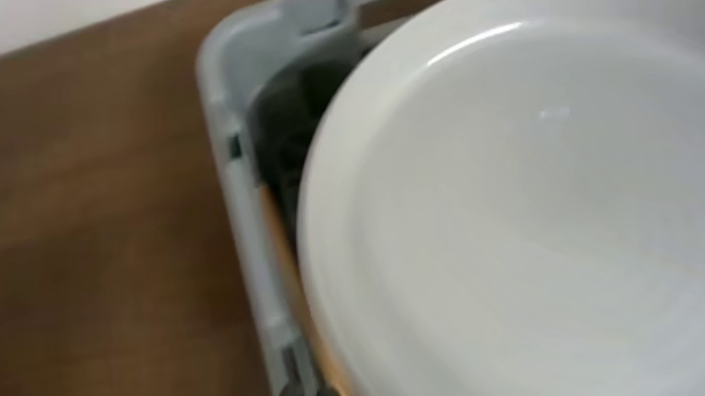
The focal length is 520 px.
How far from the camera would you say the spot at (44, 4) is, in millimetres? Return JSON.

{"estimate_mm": 341}

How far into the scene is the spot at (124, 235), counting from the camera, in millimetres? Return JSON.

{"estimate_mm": 308}

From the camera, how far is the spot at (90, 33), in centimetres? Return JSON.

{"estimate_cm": 36.6}

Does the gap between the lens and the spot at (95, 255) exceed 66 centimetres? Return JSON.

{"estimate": false}

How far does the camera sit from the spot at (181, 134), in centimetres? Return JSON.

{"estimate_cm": 33.0}

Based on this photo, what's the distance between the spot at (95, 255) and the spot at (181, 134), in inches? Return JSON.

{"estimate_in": 3.6}

